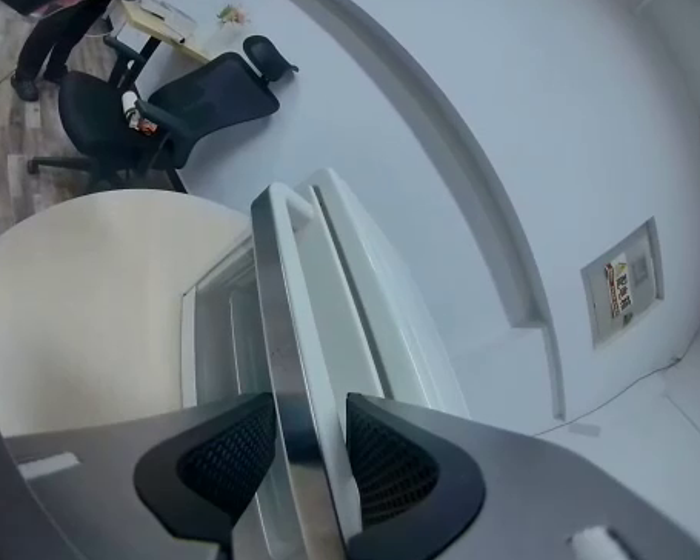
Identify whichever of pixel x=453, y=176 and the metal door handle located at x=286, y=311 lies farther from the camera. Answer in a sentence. I think pixel x=453, y=176.
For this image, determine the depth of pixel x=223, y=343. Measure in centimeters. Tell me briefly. Somewhere near 22.4 centimetres.
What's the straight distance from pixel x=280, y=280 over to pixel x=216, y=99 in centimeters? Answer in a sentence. That's roughly 126.1 centimetres.
